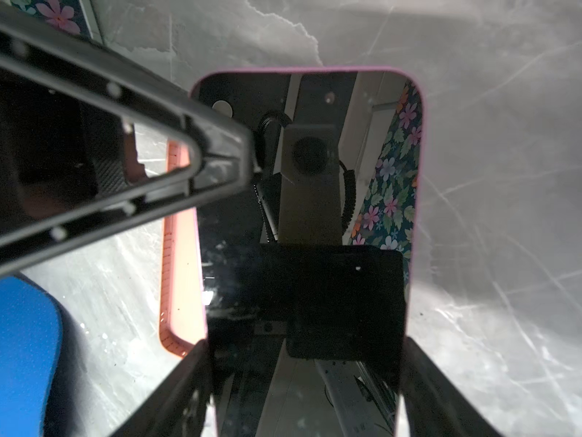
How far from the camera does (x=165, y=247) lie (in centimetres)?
17.5

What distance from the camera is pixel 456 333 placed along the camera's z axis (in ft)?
0.417

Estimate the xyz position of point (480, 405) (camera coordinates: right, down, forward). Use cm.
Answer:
(10.0, 9.3, 12.7)

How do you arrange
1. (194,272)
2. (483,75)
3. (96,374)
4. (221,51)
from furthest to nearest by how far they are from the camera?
(96,374)
(194,272)
(221,51)
(483,75)

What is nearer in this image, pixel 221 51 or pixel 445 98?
pixel 445 98

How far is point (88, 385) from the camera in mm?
236

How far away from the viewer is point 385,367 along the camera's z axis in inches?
3.43

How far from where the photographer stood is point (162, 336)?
0.608ft

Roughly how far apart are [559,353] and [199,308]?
20.6 centimetres

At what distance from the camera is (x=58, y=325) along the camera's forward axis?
227 millimetres

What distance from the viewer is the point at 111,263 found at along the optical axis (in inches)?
8.16

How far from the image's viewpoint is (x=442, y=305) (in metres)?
0.128

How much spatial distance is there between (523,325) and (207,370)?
0.147 metres

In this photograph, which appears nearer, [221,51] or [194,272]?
[221,51]

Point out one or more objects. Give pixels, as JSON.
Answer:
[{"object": "phone", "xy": [307, 189]}]

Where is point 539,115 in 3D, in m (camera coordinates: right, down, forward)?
(0.115, -0.045, 0.106)

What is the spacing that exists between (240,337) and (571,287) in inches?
5.93

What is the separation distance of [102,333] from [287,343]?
215 millimetres
